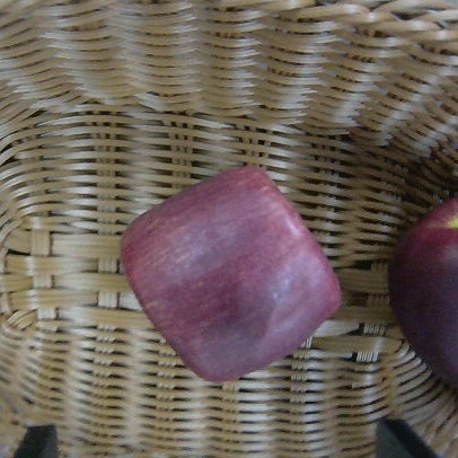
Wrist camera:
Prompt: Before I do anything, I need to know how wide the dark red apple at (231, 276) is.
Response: Roughly 2.4 inches.

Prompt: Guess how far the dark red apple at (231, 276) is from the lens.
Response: Roughly 6.7 inches.

